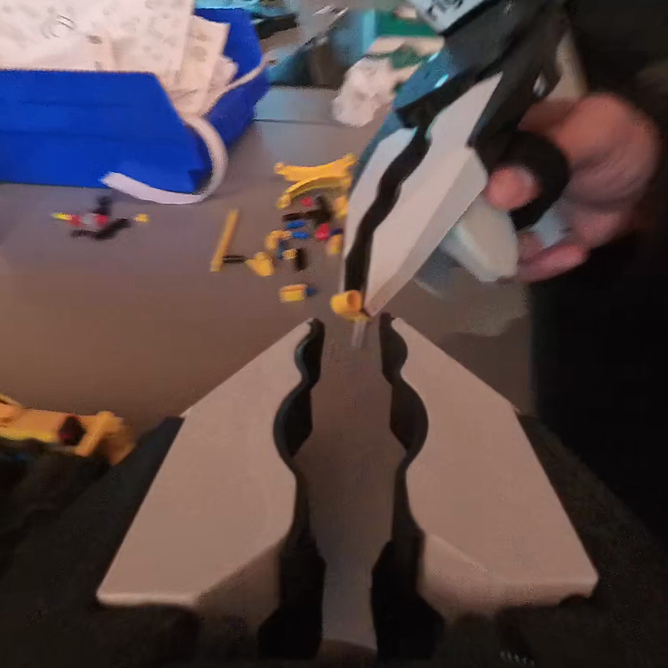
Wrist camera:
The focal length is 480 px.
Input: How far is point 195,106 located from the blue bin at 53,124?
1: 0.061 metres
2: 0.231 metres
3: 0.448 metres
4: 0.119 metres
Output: 4
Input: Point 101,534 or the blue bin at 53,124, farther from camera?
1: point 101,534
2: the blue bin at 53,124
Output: 2
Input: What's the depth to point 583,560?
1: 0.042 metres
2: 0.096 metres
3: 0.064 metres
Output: 3
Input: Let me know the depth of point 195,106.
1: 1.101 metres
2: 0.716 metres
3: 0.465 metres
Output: 3
